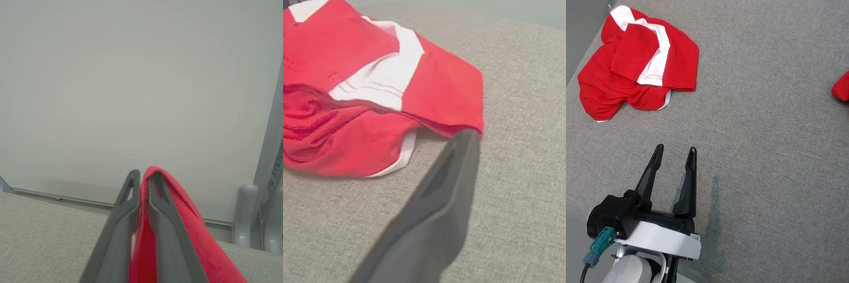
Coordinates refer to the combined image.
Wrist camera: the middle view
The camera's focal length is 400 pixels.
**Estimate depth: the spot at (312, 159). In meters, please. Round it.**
0.25 m

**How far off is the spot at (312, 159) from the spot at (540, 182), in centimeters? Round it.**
13 cm

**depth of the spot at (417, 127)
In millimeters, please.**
276 mm

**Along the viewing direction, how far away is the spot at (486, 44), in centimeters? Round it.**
38 cm

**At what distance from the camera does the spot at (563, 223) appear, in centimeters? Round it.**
21 cm

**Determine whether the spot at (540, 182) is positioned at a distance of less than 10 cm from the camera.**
no

